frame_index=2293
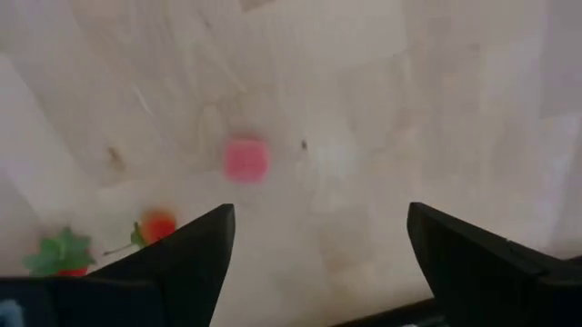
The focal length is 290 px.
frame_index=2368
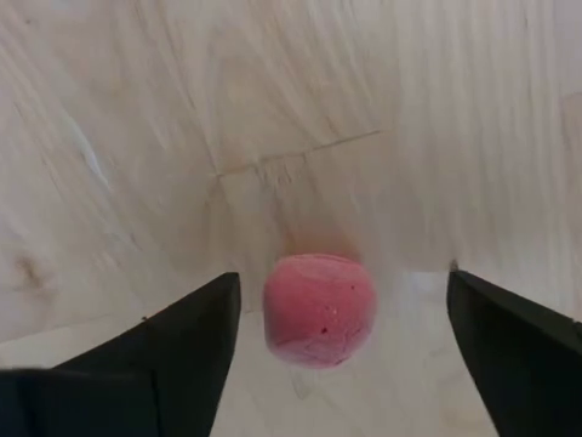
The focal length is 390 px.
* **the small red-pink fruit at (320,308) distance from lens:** 0.098 m
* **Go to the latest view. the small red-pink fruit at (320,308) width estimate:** 0.029 m
